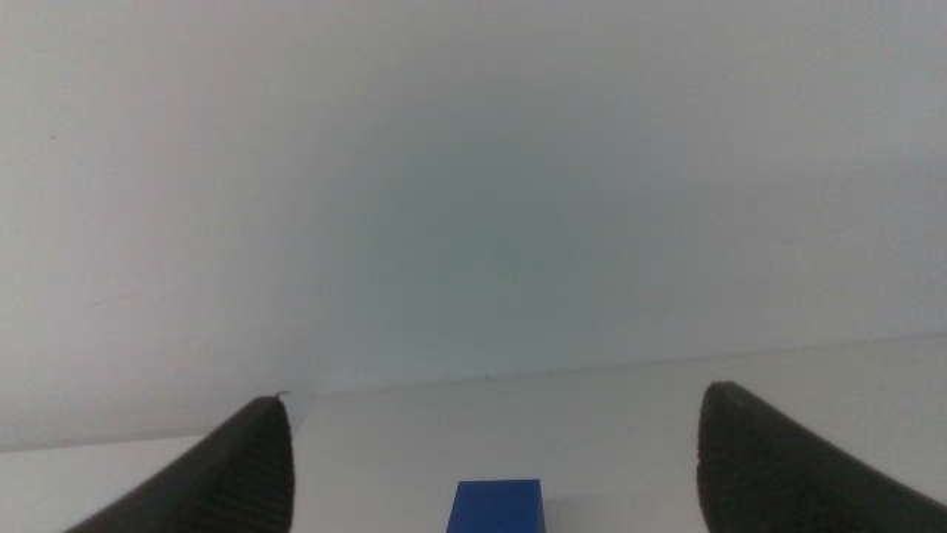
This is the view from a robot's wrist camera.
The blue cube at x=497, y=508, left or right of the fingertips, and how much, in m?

right: 0.010

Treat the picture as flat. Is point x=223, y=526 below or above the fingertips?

below

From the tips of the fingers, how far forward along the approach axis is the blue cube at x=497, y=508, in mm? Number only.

208

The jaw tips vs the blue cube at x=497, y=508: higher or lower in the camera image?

higher

